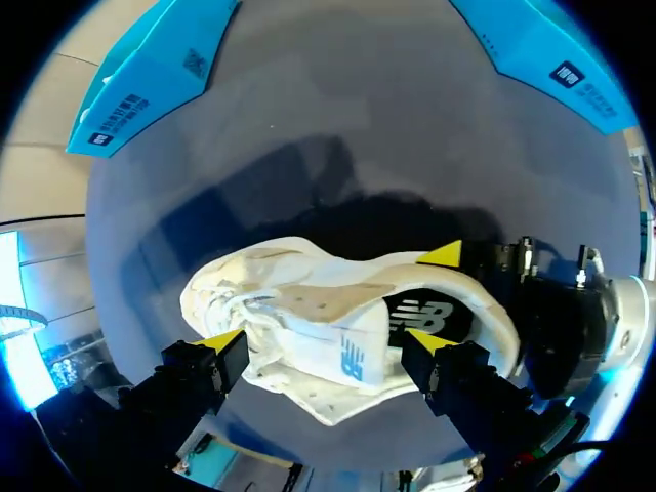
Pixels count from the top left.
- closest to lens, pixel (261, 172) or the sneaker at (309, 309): The sneaker at (309, 309)
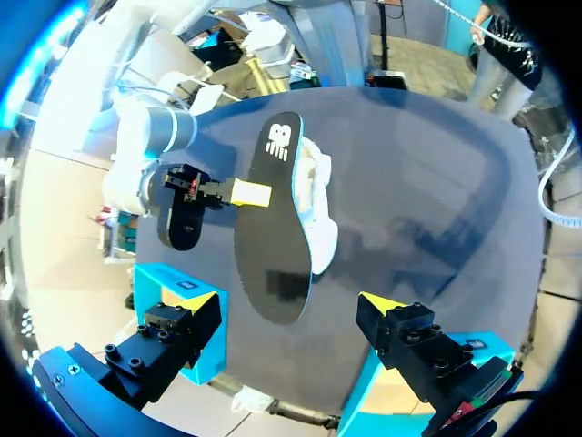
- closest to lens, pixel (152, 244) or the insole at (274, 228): The insole at (274, 228)
